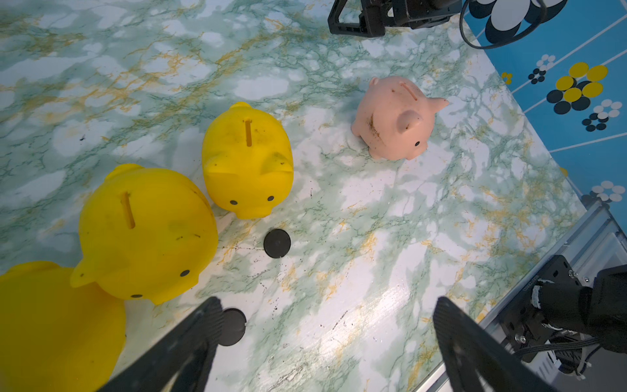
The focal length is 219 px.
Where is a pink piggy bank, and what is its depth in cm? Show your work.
Pixel: (395, 117)
Edges: (360, 103), (429, 138)
Size in pixels = √((429 − 360)² + (138 − 103)²) = 77 px
Physical size ≈ 10.6 cm
Depth = focal length × physical size / size in pixels = 219 × 10.6 / 77 = 30.1 cm
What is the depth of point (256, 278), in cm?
27.6
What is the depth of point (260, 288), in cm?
27.5
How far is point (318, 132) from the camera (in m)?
0.355
